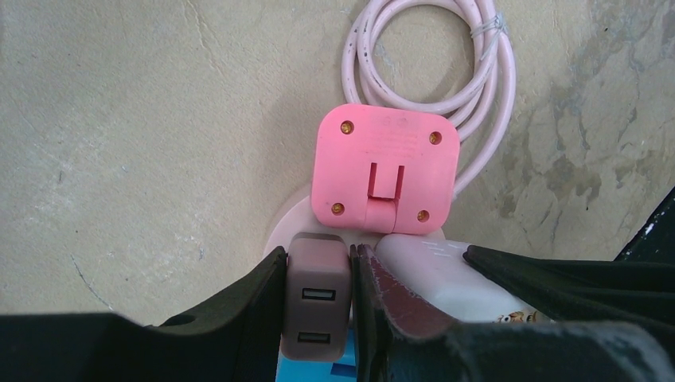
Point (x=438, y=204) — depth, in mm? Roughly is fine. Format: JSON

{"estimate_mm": 153}

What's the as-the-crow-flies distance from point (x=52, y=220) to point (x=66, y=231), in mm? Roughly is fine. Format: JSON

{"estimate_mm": 8}

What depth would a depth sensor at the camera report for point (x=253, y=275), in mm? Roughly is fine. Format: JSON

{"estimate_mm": 106}

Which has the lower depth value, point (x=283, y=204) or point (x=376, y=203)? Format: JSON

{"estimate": "point (x=376, y=203)"}

